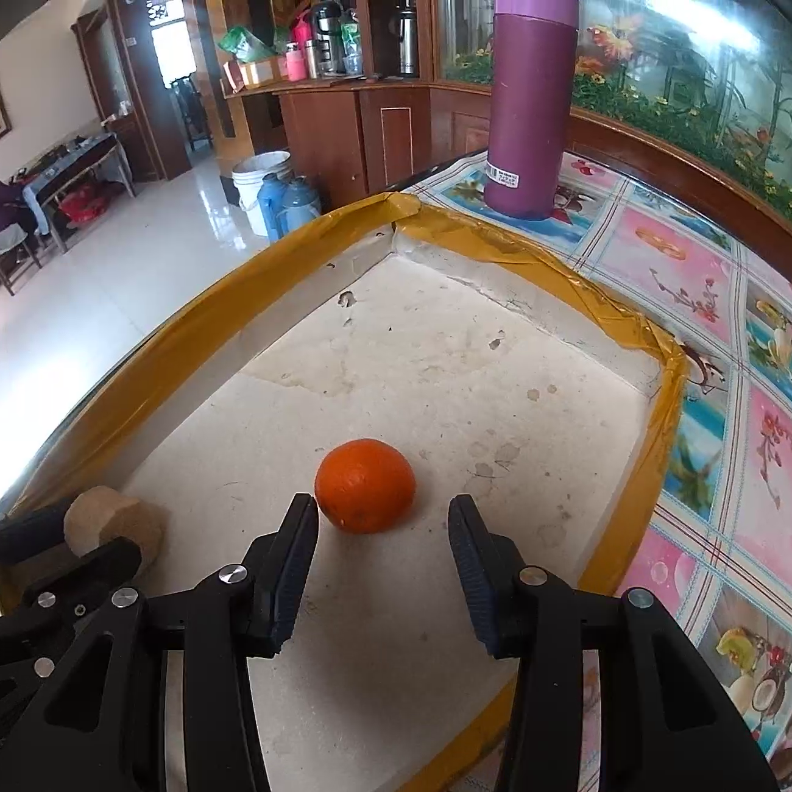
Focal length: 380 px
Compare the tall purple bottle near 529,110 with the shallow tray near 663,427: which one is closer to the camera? The shallow tray
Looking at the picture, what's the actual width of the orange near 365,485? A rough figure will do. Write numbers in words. Thirty-seven millimetres
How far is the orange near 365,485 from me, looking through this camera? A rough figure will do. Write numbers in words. One hundred twenty-five millimetres
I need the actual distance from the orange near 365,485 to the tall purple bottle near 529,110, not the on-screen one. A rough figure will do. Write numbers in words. Two hundred seventy-four millimetres
